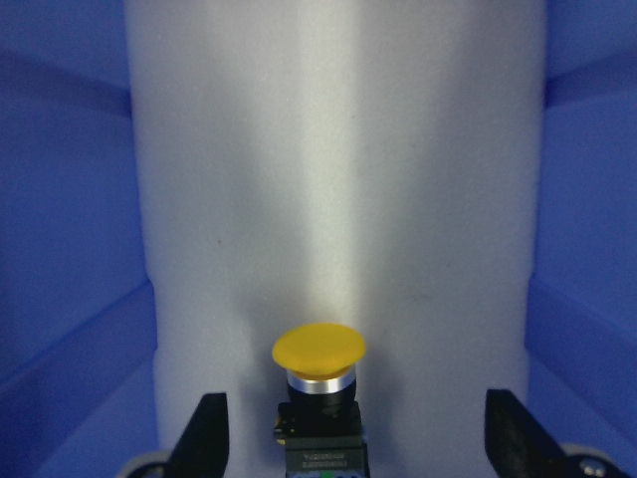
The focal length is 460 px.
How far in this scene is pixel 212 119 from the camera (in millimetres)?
206

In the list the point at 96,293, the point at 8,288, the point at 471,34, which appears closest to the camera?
the point at 8,288

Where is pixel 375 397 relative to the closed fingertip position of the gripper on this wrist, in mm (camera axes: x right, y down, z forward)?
(15, 19, 64)

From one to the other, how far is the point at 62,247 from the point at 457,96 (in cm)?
16.6

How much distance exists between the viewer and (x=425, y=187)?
0.683 ft

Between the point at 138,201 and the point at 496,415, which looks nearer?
the point at 496,415

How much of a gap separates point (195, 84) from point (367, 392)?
0.164 meters

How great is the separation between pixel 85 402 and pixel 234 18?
16.4 cm

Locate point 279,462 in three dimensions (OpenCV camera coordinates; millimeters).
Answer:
(-21, 111, 231)

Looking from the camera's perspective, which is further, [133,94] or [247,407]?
[247,407]

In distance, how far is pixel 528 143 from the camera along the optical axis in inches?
8.01

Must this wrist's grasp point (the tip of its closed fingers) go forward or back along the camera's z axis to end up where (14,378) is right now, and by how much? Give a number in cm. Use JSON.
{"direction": "back", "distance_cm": 3.3}

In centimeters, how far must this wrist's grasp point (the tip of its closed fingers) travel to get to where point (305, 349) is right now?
4.6

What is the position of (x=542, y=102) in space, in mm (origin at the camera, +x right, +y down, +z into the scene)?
(96, -59, 201)

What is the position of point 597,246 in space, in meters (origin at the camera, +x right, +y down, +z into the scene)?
(0.099, 0.003, 0.165)

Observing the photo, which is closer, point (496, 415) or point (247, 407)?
point (496, 415)

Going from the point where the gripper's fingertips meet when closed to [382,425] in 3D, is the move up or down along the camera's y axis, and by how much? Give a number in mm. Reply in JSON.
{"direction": "down", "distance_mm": 34}

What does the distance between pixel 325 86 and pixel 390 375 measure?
13.8cm

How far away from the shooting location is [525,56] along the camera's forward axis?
0.198m

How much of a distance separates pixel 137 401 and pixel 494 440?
0.147 m

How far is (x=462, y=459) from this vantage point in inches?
9.01

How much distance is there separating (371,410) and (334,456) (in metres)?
0.038

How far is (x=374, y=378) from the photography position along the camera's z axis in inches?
8.78

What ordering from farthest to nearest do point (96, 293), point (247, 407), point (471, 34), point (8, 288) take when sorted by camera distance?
point (247, 407), point (471, 34), point (96, 293), point (8, 288)

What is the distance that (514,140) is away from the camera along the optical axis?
0.204 meters

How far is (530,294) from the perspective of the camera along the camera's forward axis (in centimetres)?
21.0

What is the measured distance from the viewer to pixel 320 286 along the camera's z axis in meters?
0.217
